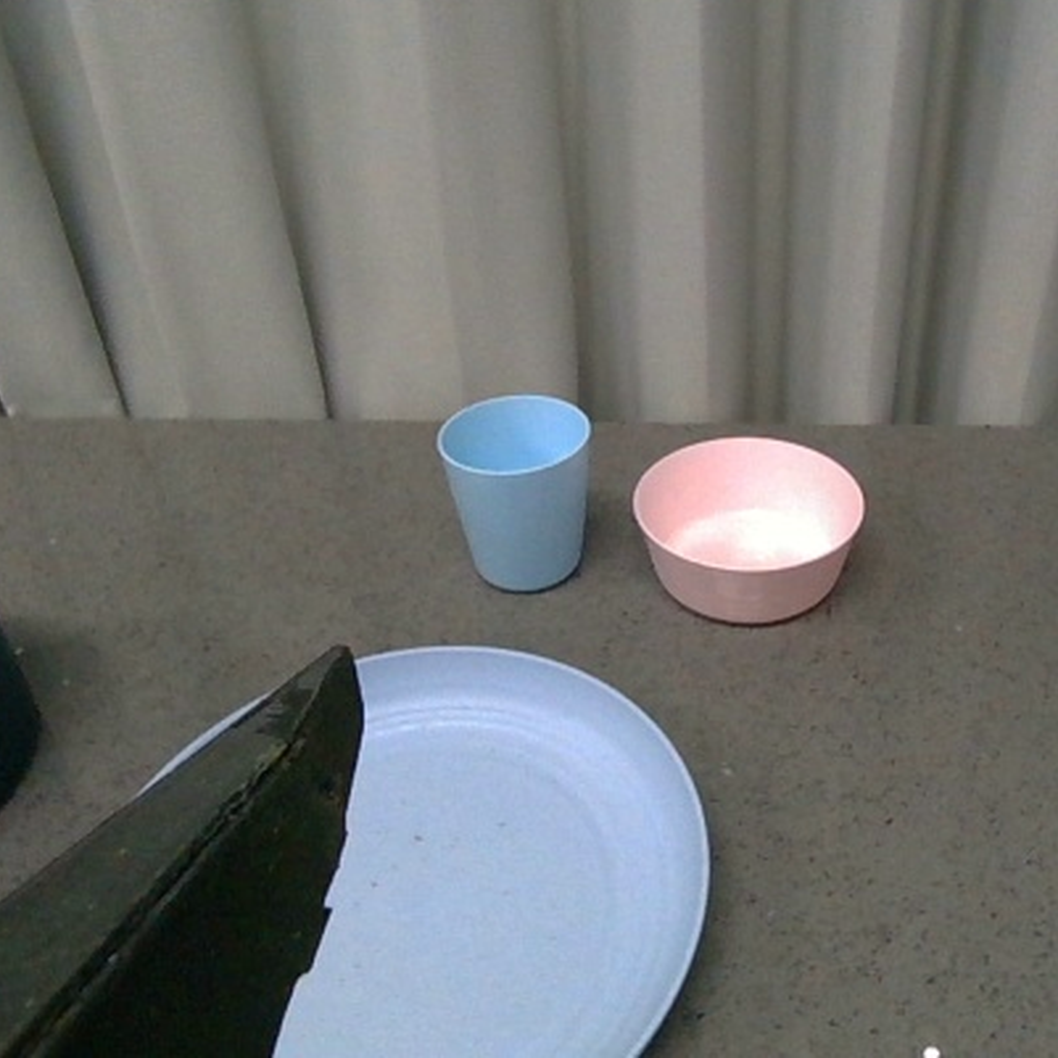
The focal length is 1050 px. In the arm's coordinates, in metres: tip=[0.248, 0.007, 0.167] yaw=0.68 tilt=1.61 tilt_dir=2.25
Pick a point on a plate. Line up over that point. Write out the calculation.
Plate: at (515, 901)
Going straight down, the gripper lands: below the image
Error right in the image ≈ -0.078 m
Error up in the image ≈ 0.183 m
Image right, in the arm's axes = (cos(yaw), sin(yaw)) = (cos(0.68), sin(0.68)) = (0.778, 0.629)
Image up, in the arm's axes = (-sin(yaw), cos(yaw)) = (-0.629, 0.778)
Move = error right × image right + error up × image up = -0.078 × (0.778, 0.629) + 0.183 × (-0.629, 0.778) = (-0.176, 0.093) m
Goal = tip + move = (0.248, 0.007) + (-0.176, 0.093) = (0.072, 0.100) m
Length of the move = √((-0.176)² + 0.093²) = 0.199 m
Already lined up (within 0.02 m)? 0.199 ≥ 0.02, so no
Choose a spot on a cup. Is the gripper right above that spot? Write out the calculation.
Cup: at (499, 505)
Going straight down, the gripper lands: below the image
Error right in the image ≈ -0.106 m
Error up in the image ≈ 0.362 m
Image right, in the arm's axes = (cos(yaw), sin(yaw)) = (cos(0.68), sin(0.68)) = (0.778, 0.629)
Image up, in the arm's axes = (-sin(yaw), cos(yaw)) = (-0.629, 0.778)
Move = error right × image right + error up × image up = -0.106 × (0.778, 0.629) + 0.362 × (-0.629, 0.778) = (-0.310, 0.215) m
Goal = tip + move = (0.248, 0.007) + (-0.310, 0.215) = (-0.062, 0.222) m
Length of the move = √((-0.310)² + 0.215²) = 0.377 m
Lined up (within 0.02 m)? 0.377 ≥ 0.02, so no
